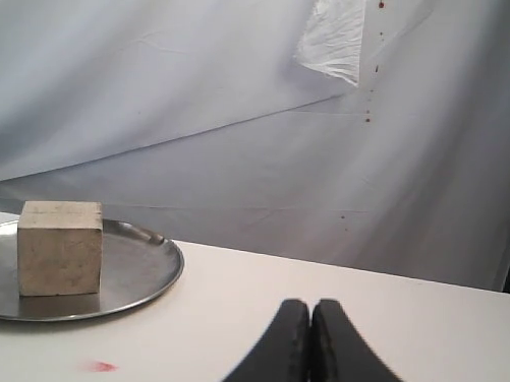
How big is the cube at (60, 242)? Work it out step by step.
True size ~ 10.6 cm
Edge pixels: (60, 201), (60, 294)
Size in pixels = 294 - 201 = 93 px
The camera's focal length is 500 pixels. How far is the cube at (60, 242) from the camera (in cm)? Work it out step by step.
Distance from the camera = focal length * true size / size in pixels = 500 * 10.6 / 93 = 57.0 cm
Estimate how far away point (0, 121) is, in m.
1.162
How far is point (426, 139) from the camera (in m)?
1.224
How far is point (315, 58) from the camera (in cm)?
113.5
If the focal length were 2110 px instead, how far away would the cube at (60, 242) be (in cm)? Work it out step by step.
Distance from the camera = focal length * true size / size in pixels = 2110 * 10.6 / 93 = 240.5 cm
